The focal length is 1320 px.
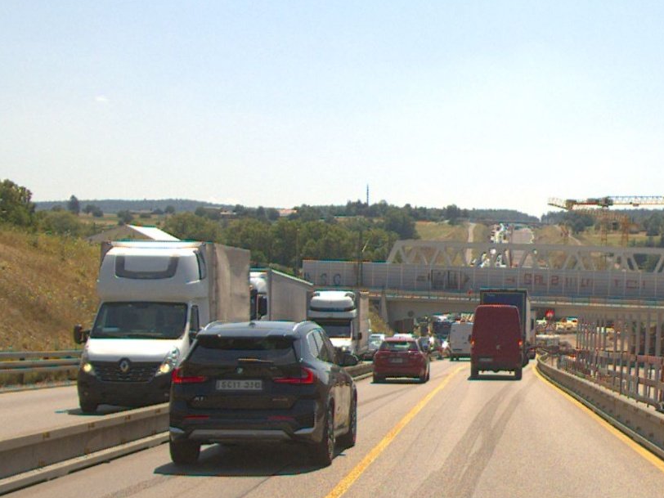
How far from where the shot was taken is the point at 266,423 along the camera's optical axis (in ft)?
46.4

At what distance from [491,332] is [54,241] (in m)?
35.3

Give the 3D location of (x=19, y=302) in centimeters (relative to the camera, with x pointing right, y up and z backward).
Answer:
(-1263, -215, -5625)

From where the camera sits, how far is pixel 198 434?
14.2m

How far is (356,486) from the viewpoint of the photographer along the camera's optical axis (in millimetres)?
13374

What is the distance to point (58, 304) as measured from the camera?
6240 cm

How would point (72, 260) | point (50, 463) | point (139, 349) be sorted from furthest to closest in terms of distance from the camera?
point (72, 260)
point (139, 349)
point (50, 463)

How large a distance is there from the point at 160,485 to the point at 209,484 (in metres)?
0.50

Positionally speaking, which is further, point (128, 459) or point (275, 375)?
point (128, 459)

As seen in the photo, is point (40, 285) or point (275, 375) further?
point (40, 285)

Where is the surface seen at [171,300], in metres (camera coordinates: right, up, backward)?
(-3.18, -1.00, -27.20)

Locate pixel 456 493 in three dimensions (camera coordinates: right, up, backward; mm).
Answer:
(1191, -2248, -12618)

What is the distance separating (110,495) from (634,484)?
5.26 m

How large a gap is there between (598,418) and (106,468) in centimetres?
1228

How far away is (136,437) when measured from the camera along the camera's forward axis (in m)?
17.4

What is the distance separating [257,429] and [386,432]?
686cm

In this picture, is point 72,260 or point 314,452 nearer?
point 314,452

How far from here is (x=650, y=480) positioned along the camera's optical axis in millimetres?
13842

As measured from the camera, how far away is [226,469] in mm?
14995

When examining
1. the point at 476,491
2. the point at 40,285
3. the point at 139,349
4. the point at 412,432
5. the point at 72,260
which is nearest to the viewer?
the point at 476,491

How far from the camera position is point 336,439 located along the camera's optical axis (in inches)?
681

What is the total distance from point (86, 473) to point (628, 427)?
961 cm

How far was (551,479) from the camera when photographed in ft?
45.6
